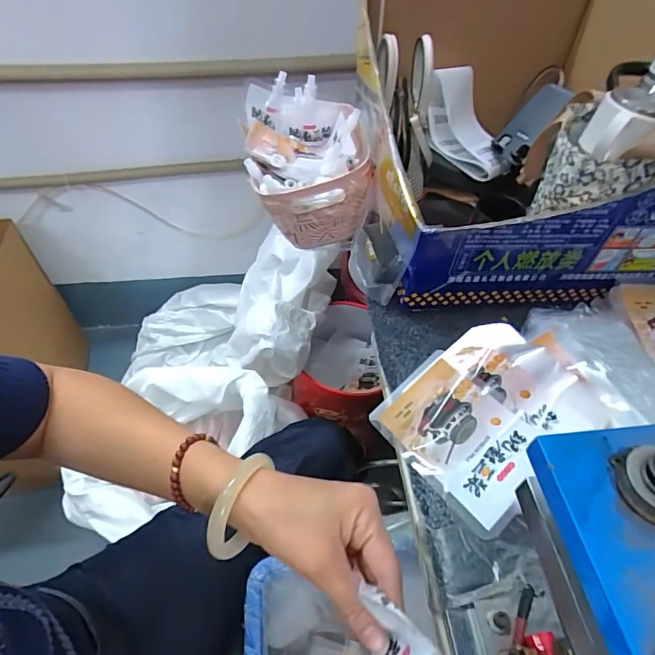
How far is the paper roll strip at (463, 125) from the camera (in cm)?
70.7
